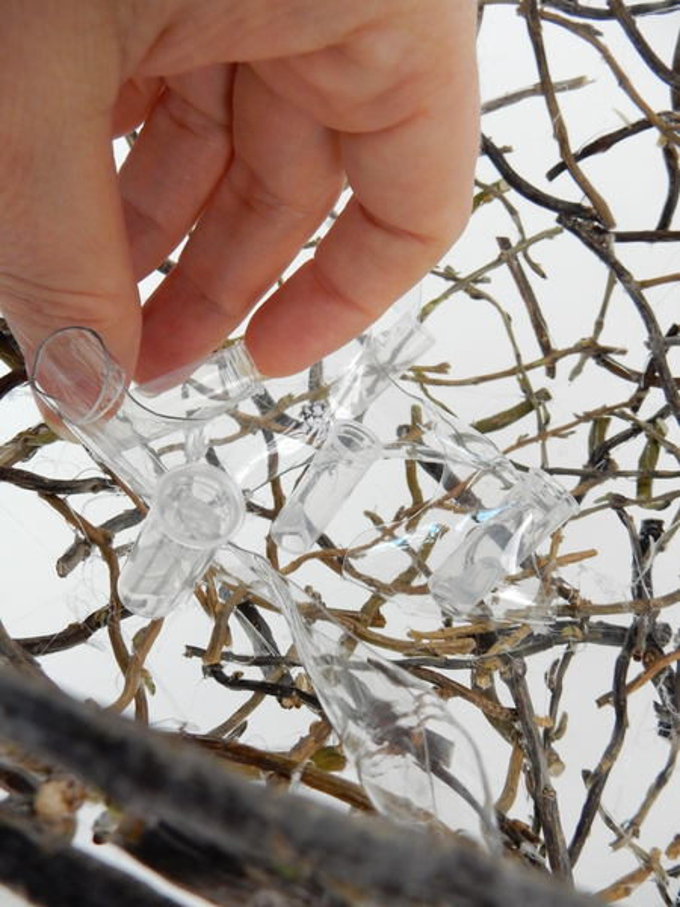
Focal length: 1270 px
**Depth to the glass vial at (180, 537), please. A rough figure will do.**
215 millimeters, roughly.

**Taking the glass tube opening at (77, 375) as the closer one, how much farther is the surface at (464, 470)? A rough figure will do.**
By about 38 millimeters.

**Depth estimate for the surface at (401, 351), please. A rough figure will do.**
292 millimeters, roughly.

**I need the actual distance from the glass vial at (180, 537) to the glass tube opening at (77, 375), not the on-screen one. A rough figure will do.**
Straight line: 51 millimeters.

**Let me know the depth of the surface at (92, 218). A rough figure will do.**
Approximately 261 millimeters.

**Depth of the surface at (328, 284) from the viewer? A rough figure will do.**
About 329 millimeters from the camera.

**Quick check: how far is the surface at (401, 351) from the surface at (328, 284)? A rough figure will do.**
Best guess: 46 millimeters.

